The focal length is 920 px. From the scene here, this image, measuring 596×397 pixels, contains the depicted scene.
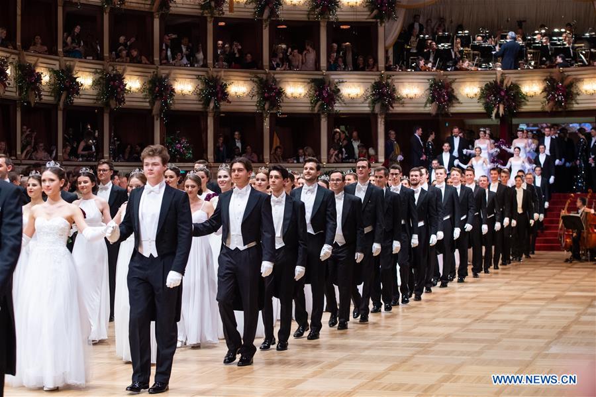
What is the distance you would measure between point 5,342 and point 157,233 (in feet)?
6.70

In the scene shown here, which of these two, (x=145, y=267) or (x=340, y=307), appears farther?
(x=340, y=307)

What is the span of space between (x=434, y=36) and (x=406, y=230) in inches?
704

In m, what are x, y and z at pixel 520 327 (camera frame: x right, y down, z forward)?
(2.55, 1.47, 10.51)

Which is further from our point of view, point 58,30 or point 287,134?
point 287,134

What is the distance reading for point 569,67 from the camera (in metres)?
26.7

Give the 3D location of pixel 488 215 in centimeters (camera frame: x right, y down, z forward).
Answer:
(378, 34, 1819)

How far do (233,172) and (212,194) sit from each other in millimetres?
1989

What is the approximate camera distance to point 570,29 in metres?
28.3

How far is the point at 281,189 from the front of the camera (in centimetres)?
916

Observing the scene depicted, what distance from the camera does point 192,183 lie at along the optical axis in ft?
29.8

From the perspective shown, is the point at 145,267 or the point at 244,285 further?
the point at 244,285

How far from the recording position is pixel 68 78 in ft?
73.9

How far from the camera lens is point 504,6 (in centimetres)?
3148

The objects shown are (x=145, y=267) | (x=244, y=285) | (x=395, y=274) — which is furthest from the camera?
(x=395, y=274)

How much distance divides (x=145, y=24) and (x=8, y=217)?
21.9 meters

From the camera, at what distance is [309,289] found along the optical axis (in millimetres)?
11320

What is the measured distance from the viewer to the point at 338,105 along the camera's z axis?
1076 inches

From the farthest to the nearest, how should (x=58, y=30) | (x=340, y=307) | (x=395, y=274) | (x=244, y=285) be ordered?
(x=58, y=30)
(x=395, y=274)
(x=340, y=307)
(x=244, y=285)

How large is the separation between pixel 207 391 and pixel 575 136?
25936 mm

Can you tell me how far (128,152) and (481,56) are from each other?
11.0m

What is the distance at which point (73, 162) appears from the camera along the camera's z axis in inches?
889

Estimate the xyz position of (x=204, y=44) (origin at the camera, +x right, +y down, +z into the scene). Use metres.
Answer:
(-2.72, -4.50, 26.77)
